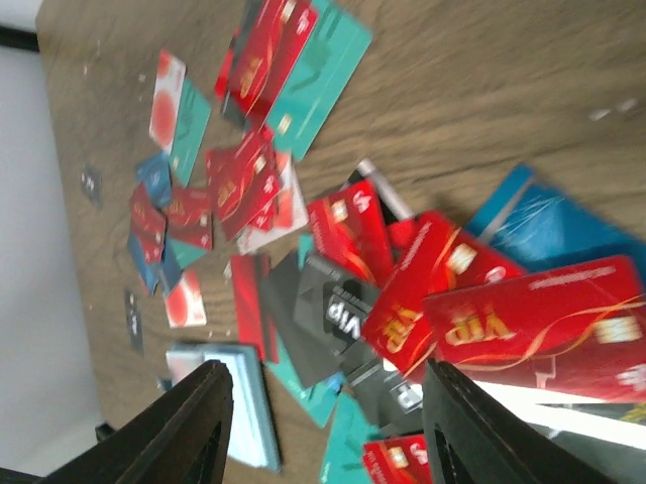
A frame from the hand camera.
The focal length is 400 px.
Query: In a 180-degree rotated copy of this photo, is the gripper to the right of the blue card at column 528, row 221?
Result: yes
Query: If the red VIP credit card at column 559, row 330 were pushed farther away from the gripper in the camera view, which side of the gripper would it end up on, left or right?
Result: right
